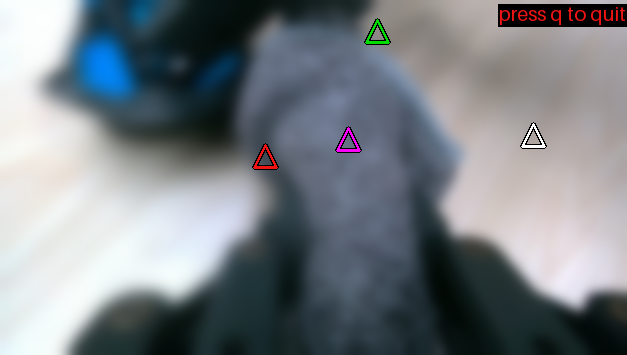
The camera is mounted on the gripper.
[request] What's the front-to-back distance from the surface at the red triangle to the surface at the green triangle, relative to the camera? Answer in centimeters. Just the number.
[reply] 9.2
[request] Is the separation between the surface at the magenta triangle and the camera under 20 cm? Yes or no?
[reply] Yes.
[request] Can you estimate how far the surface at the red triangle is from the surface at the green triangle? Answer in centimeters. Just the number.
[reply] 12.8
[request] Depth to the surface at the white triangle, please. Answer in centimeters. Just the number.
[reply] 16.2
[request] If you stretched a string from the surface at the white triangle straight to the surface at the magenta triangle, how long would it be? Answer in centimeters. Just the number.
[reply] 14.0
